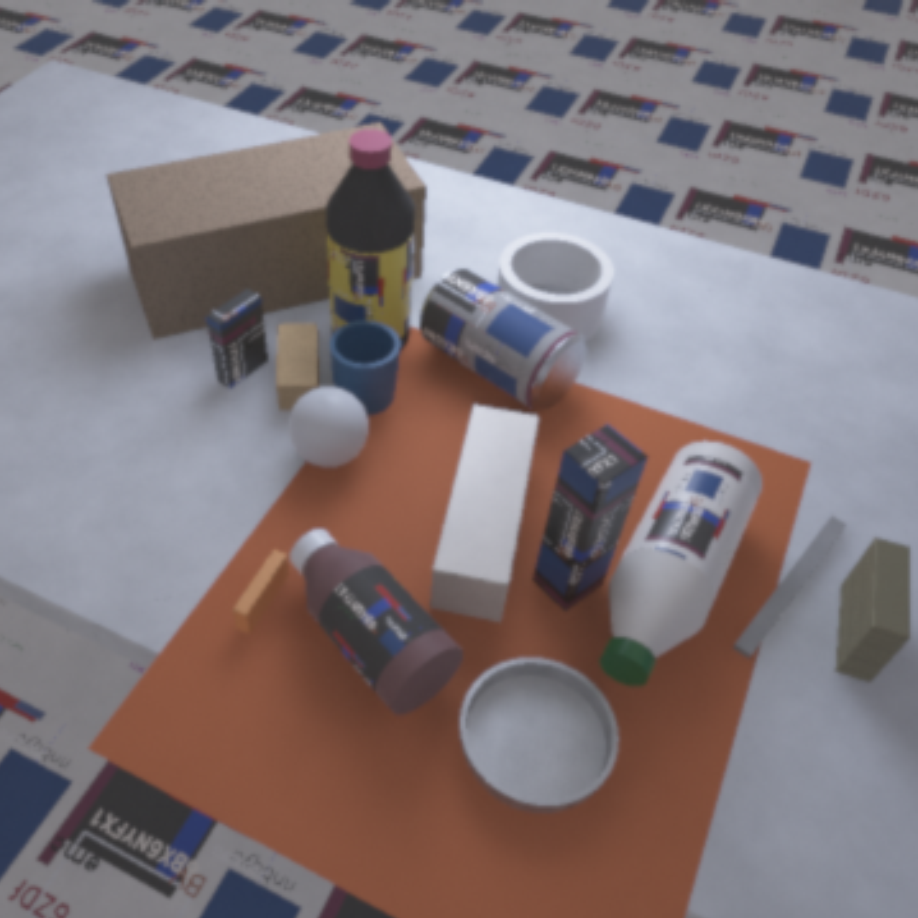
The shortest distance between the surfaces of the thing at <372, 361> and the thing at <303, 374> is 0.4 inches.
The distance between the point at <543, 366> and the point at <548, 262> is 6.8 inches.
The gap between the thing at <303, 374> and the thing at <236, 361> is 0.3 inches.
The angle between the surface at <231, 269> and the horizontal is 90°.
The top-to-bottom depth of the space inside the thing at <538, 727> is 0.5 inches.
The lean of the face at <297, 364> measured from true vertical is 90°.
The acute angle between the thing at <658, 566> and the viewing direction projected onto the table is 23°.
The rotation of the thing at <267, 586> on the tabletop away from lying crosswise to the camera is 67°.
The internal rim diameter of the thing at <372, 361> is 1.8 inches.
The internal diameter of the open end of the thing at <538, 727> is 3.3 inches.
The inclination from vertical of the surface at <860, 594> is 0°.
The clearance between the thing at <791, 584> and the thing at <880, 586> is 0.7 inches.
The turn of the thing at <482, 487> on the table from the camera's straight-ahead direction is 6°.
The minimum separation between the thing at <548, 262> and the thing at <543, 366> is 0.3 inches.
